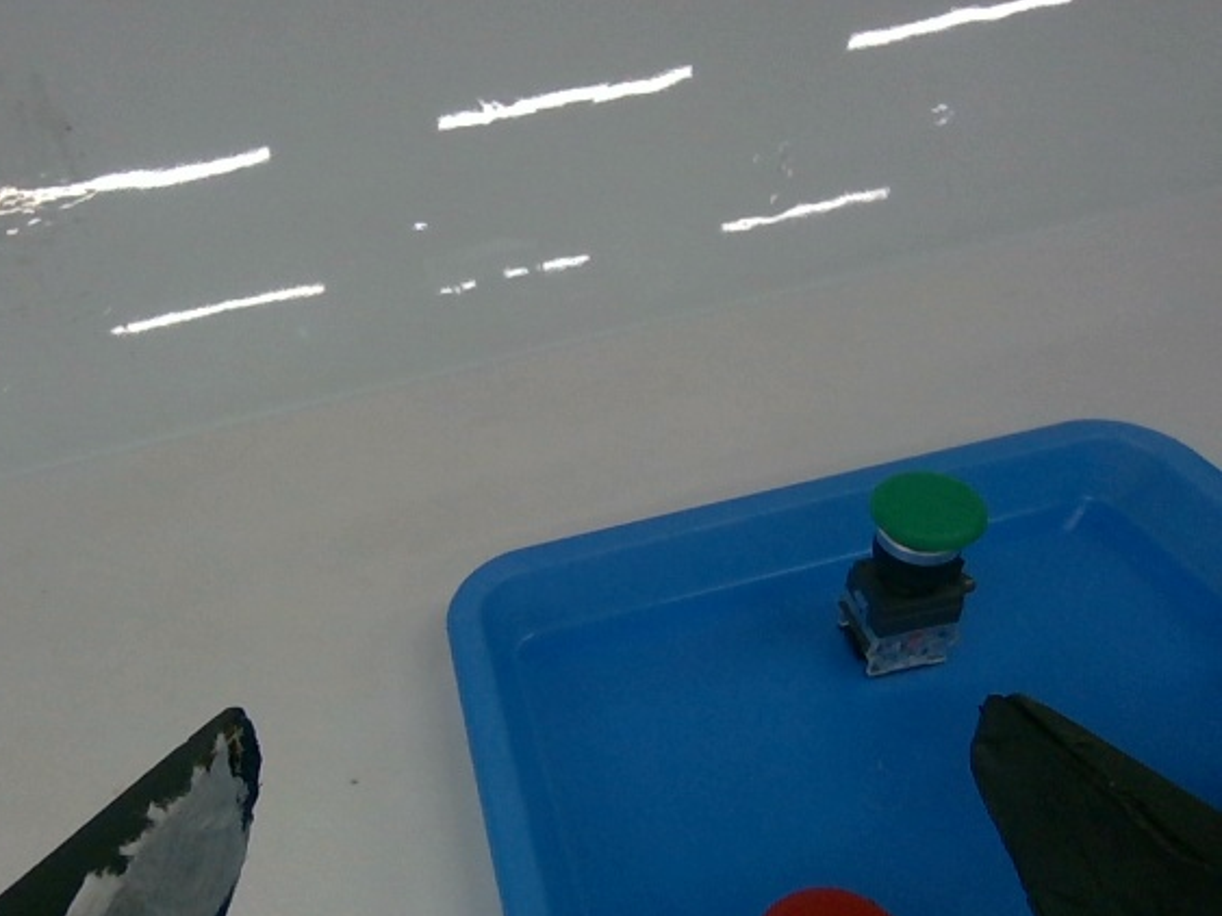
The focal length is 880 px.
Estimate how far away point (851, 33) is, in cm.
52.4
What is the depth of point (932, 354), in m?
0.50
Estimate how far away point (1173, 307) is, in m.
0.51
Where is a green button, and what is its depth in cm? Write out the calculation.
Position in the image: (925, 511)
Opposite edges: (871, 512), (986, 512)
Apparent size = 986 - 871 = 115 px
Real size ≈ 3.8 cm
Distance = focal length × real size / apparent size = 880 × 3.8 / 115 = 29.1 cm
